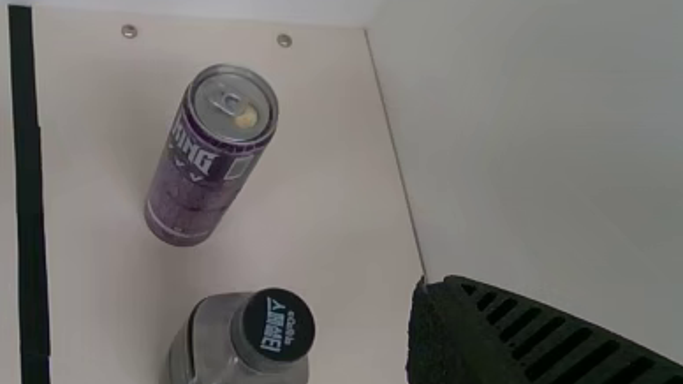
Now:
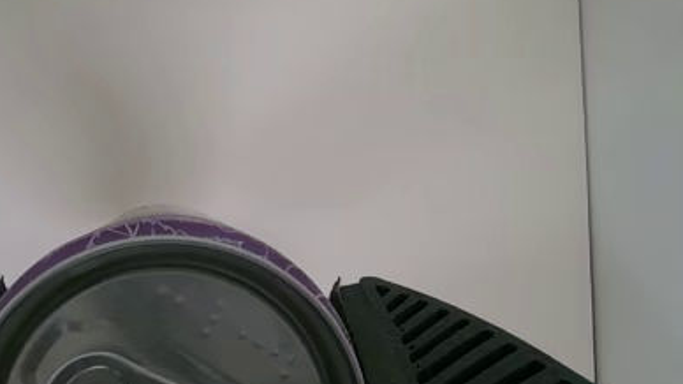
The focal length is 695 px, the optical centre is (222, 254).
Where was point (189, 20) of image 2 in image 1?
[166, 102]
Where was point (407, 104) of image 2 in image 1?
[291, 146]
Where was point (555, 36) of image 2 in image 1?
[370, 114]
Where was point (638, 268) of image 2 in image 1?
[436, 225]
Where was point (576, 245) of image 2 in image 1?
[403, 223]
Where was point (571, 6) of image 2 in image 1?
[376, 100]
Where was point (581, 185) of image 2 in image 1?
[400, 191]
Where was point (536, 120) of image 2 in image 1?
[367, 156]
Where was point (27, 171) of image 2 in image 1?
[78, 175]
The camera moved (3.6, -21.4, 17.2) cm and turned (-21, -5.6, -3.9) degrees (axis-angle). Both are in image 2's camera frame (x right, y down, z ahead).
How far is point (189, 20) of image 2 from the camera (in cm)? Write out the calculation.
Same point in image 1: (166, 102)
Lens distortion: small
Without the rotation = (166, 102) rotated by (21, 5.6, 3.9) degrees = (253, -204)
Disparity in y = -204 − 20 = -224 px
Pixels from centre = -204 − 254 = -458 px
Depth = (focal length × move down − pixels from centre × move ahead) / disparity = (695 × (-21.4) − (-458) × 17.2) / (-224) = (-14873 − (-7877.6)) / (-224) = -6995.4 / (-224) = 31.2 cm
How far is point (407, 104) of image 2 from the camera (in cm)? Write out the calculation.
Same point in image 1: (291, 146)
Lens distortion: small
Without the rotation = (291, 146) rotated by (21, 5.6, 3.9) degrees = (394, -140)
Disparity in y = -140 − 104 = -244 px
Pixels from centre = -140 − 254 = -394 px
Depth = (focal length × move down − pixels from centre × move ahead) / disparity = (695 × (-21.4) − (-394) × 17.2) / (-244) = (-14873 − (-6776.8)) / (-244) = -8096.2 / (-244) = 33.2 cm
